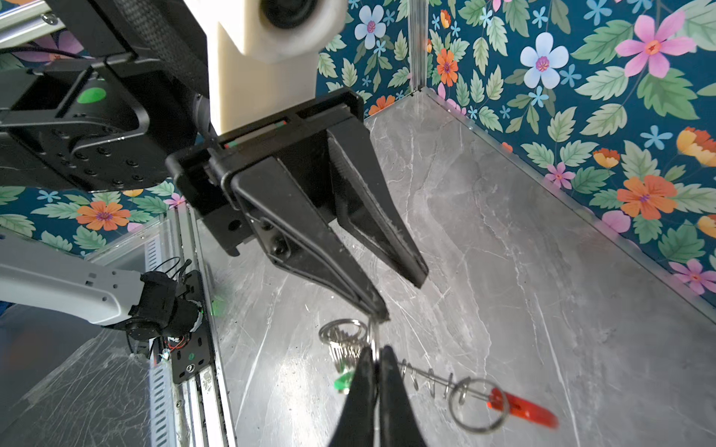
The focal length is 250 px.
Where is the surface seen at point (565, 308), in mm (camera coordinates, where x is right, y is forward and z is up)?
(310, 412, -143)

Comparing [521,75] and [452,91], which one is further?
[452,91]

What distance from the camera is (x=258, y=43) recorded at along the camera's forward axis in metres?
0.081

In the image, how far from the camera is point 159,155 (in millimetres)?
154

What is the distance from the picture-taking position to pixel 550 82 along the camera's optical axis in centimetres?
45.8

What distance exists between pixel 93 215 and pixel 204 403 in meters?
0.501

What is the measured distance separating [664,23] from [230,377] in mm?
794

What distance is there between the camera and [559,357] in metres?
0.381

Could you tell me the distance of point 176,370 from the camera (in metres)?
0.454

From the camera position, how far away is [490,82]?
1.875ft

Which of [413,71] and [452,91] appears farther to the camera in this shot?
[413,71]

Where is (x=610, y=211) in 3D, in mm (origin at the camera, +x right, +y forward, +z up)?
(438, 469, 8)

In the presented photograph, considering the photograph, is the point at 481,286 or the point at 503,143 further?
the point at 503,143

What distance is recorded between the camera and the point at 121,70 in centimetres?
13.1

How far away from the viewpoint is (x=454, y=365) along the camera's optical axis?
397mm

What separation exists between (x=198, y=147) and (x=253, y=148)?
0.024 metres

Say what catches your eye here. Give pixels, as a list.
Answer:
- green-headed key (343, 383)

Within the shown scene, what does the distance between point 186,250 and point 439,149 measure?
649 millimetres
